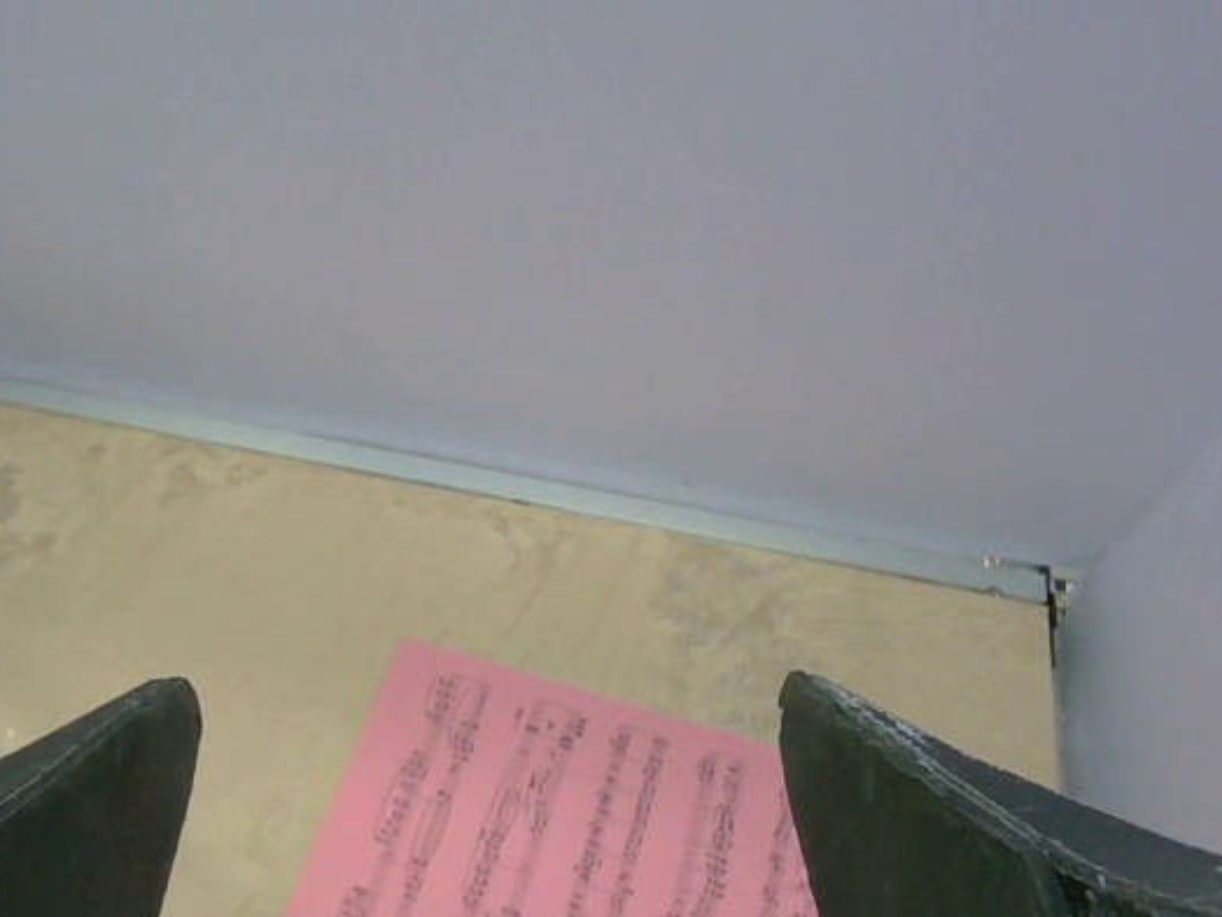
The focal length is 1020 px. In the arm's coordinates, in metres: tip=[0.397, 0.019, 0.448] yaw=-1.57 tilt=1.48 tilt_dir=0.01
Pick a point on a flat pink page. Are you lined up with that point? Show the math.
Flat pink page: pixel (579, 876)
Going straight down, the gripper lands: below the picture
Gap right in the picture: about 0.046 m
Gap up in the picture: about 0.144 m
Picture right, in the arm's axes = (cos(yaw), sin(yaw)) = (cos(-1.57), sin(-1.57)) = (0.001, -1.000)
Picture up, in the arm's axes = (-sin(yaw), cos(yaw)) = (1.000, 0.001)
Move = gap right * picture right + gap up * picture up = 0.046 * (0.001, -1.000) + 0.144 * (1.000, 0.001) = (0.144, -0.046) m
New position = tip + move = (0.397, 0.019) + (0.144, -0.046) = (0.541, -0.027) m
Distance to move = sqrt(0.144^2 + (-0.046)^2) = 0.151 m
Lined up (within 0.02 m)? 0.151 >= 0.02, so no
